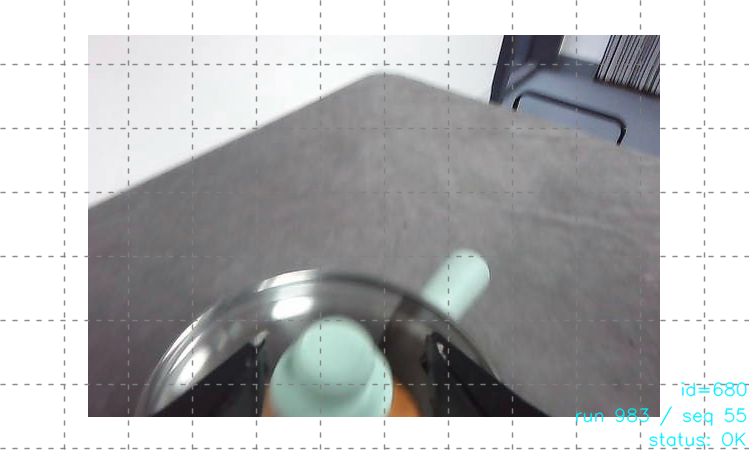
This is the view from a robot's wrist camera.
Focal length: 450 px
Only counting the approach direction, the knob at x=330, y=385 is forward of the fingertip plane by 2.1 cm.
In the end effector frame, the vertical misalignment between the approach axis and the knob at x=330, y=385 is 3.6 cm down.
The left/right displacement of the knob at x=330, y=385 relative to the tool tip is 0.6 cm to the left.
